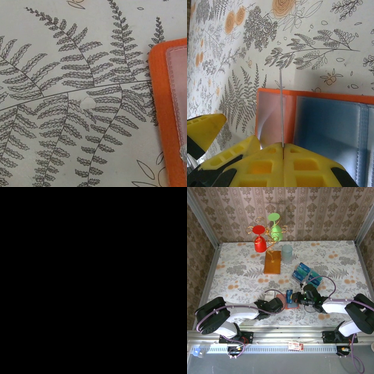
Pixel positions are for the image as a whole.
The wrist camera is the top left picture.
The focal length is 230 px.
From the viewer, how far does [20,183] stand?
100 millimetres

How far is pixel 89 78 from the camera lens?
112mm

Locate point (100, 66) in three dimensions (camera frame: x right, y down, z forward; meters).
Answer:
(0.003, -0.013, 0.114)

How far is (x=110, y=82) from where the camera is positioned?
11.2cm

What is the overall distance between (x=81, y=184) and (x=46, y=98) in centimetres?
4.2

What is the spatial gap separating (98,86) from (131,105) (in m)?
0.018

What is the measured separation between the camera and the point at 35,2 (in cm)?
12.2

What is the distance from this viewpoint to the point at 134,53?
4.54 inches

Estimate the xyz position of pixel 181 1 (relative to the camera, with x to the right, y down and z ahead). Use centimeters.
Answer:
(4.6, -4.8, 12.3)

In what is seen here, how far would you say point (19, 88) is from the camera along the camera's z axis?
0.110 meters

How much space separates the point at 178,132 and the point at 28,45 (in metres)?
0.083

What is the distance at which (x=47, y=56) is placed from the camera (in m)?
0.115

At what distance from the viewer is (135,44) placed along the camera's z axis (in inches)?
4.59

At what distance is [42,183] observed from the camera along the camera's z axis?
0.329ft

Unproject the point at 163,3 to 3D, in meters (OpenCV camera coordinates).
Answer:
(0.037, -0.047, 0.122)

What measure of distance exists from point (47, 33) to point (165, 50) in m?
0.059

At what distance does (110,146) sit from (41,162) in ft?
0.103

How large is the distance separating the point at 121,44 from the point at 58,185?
7.3 cm
